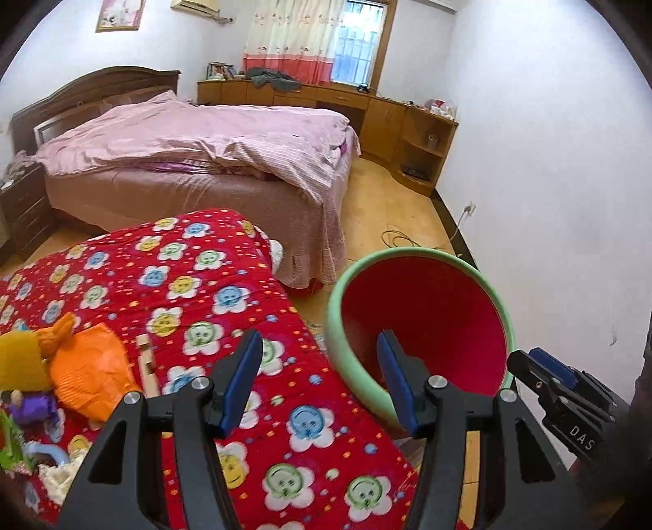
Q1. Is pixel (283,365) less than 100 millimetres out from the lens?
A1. No.

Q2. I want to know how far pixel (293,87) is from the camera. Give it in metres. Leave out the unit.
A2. 2.378

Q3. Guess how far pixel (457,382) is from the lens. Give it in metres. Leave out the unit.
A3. 0.324

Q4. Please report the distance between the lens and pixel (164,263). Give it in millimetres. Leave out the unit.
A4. 264

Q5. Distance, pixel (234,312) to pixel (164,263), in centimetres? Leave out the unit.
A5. 12.4

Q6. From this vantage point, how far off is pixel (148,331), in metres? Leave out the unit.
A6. 0.193

